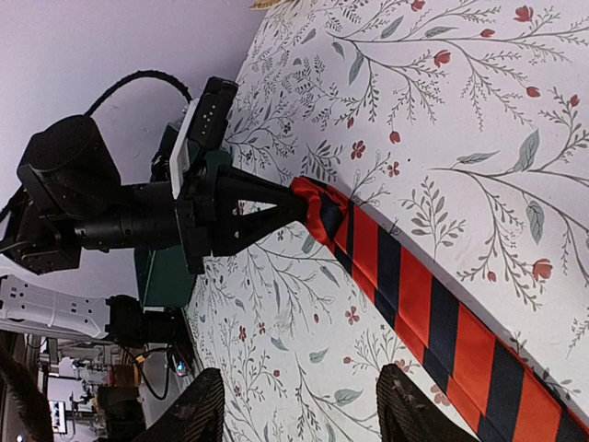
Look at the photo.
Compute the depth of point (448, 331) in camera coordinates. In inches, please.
roughly 6.2 in

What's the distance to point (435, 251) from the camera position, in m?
roughly 0.185 m

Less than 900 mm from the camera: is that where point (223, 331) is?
yep

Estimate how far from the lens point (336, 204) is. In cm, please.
roughly 24.8 cm

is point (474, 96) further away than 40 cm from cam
nope

